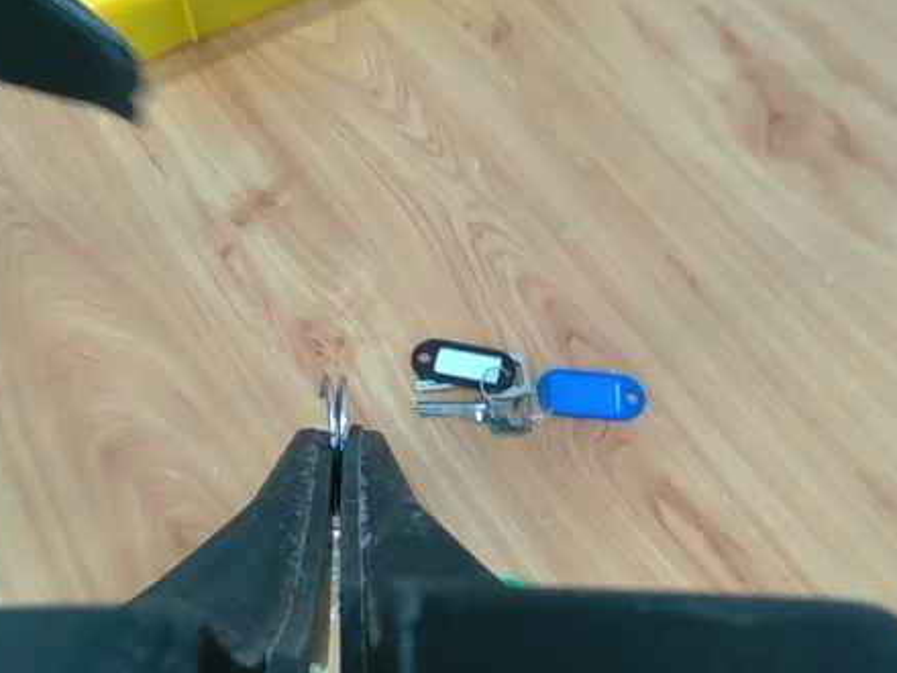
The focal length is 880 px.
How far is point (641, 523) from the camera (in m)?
0.373
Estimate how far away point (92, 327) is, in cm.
43.0
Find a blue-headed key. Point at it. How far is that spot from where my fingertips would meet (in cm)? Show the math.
Where the fingertips would meet: pixel (300, 454), depth: about 14.9 cm
Blue-headed key: pixel (588, 394), depth: about 39.5 cm
Forward = object depth - fingertip depth = 39.5 - 14.9 = 24.6 cm
Right of the fingertips: about 12.0 cm
Down from the fingertips: about 0.3 cm
Straight-line distance = sqrt(forward^2 + right^2 + down^2) = sqrt(24.6^2 + 12.0^2 + 0.3^2) = 27.4 cm
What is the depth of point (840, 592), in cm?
35.6
